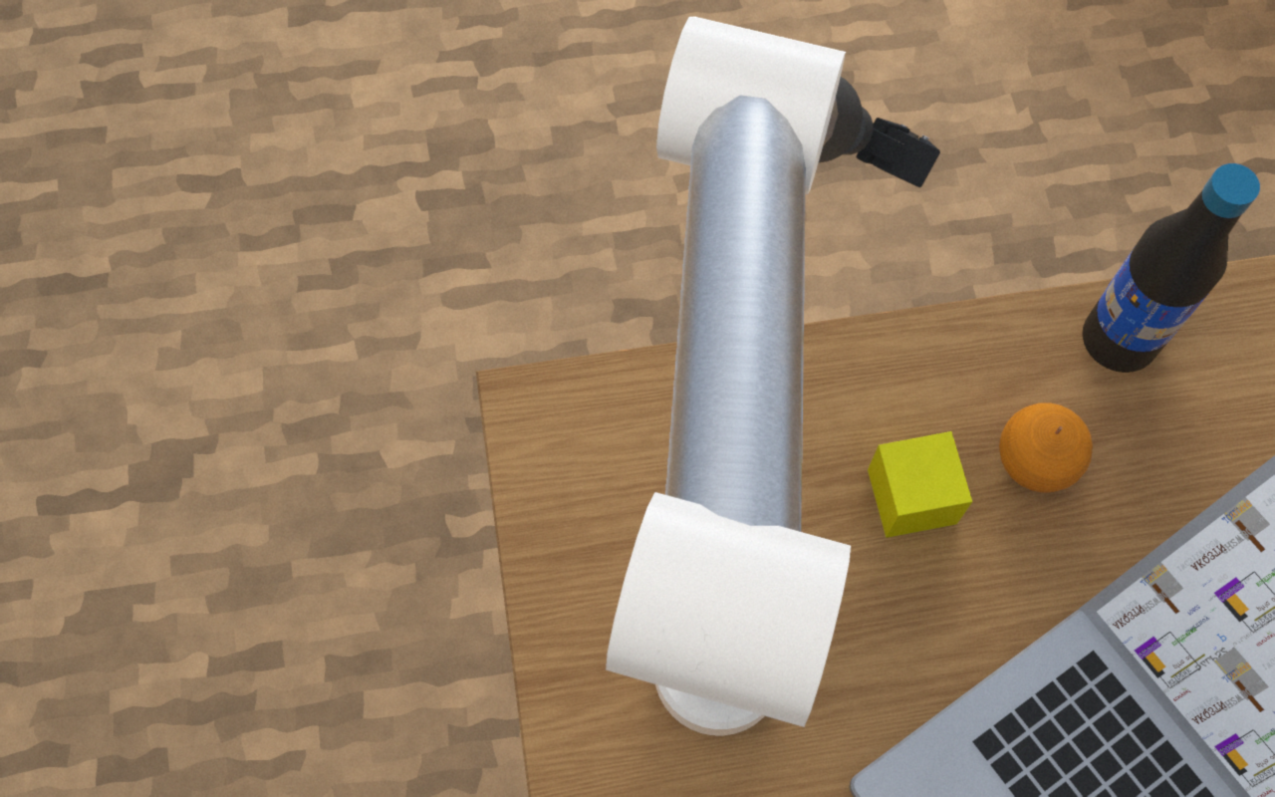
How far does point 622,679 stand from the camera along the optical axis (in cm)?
100.0

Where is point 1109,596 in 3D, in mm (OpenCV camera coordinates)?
(331, 139, 986)

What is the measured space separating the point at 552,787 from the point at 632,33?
56.07 inches

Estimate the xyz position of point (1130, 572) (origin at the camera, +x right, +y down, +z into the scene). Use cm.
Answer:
(33.9, 12.0, 96.9)

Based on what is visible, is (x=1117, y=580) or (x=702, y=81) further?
(x=1117, y=580)

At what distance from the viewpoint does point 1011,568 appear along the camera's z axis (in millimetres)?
1030

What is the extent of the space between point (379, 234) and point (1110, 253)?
3.402ft

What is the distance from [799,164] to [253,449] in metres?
1.388

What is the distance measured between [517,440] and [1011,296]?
406 mm

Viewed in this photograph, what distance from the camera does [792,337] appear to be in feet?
1.893

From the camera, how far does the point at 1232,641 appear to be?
927 mm

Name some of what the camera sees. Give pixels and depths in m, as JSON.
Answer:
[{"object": "bottle", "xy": [1168, 274], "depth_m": 0.955}]

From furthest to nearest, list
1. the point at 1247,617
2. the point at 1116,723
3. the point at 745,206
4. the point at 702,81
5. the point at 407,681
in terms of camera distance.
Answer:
1. the point at 407,681
2. the point at 1116,723
3. the point at 1247,617
4. the point at 702,81
5. the point at 745,206

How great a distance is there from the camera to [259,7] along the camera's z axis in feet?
7.069

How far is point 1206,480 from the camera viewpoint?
1.055 metres

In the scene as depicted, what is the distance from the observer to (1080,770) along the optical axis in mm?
963

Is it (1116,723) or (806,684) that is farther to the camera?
(1116,723)

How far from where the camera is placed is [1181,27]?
7.001 ft
